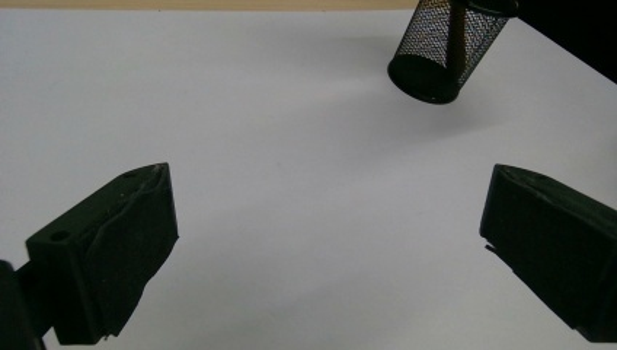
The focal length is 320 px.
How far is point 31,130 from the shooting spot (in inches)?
8.19

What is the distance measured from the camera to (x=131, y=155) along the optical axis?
21.3 centimetres

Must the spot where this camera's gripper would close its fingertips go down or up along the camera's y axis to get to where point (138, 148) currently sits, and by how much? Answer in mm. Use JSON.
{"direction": "up", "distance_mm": 21}

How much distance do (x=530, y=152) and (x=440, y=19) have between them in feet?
0.53

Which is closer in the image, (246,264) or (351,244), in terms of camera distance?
(246,264)

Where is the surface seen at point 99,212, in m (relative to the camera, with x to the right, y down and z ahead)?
(-0.043, 0.008, 0.064)

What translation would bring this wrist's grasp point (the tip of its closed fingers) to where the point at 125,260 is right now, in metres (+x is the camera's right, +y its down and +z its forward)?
(-0.050, 0.017, -0.043)

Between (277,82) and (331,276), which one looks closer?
(331,276)

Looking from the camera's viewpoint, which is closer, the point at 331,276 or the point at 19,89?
the point at 331,276

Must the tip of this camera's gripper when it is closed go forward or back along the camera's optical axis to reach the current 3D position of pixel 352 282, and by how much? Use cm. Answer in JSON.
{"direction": "forward", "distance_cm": 8.0}

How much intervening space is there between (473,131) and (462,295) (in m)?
0.18

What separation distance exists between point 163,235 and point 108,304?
0.074ft

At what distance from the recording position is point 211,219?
0.645ft

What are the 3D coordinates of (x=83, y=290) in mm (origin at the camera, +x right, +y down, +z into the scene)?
(-41, 21, 58)

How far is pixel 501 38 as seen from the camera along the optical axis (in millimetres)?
489

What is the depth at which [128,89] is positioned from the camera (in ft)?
0.82

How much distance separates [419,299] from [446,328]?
2.1 cm

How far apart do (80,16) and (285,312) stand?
32.6cm

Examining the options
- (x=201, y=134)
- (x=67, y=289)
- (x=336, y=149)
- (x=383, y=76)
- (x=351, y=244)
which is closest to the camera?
(x=67, y=289)

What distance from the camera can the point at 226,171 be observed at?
22.3 cm

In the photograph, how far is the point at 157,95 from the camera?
0.25m

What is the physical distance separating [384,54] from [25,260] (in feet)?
1.22

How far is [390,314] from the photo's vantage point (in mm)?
183

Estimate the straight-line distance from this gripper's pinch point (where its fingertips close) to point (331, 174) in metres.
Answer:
0.13

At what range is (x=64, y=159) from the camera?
0.20 metres

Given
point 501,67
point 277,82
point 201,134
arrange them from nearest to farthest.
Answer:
point 201,134
point 277,82
point 501,67

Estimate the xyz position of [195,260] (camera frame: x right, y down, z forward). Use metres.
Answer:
(-0.064, 0.048, 0.179)
